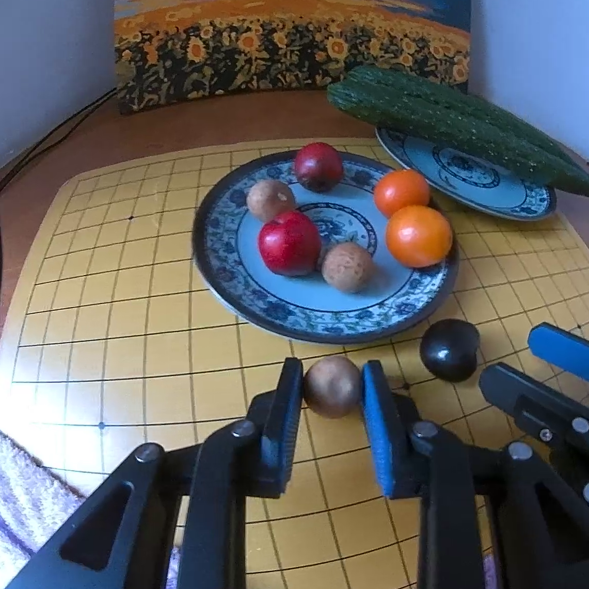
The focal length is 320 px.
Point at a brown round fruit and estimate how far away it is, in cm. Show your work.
Pixel: (332, 385)
Opposite edges: (332, 355), (332, 418)
Span in pixels = 418 - 355 = 63 px
Real span ≈ 2.3 cm
Depth = focal length × real span / span in pixels = 320 × 2.3 / 63 = 11.7 cm
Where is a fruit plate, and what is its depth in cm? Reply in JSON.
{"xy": [238, 290], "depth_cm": 14.4}
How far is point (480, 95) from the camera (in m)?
0.439
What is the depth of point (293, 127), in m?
0.269
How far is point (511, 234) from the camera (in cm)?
21.0
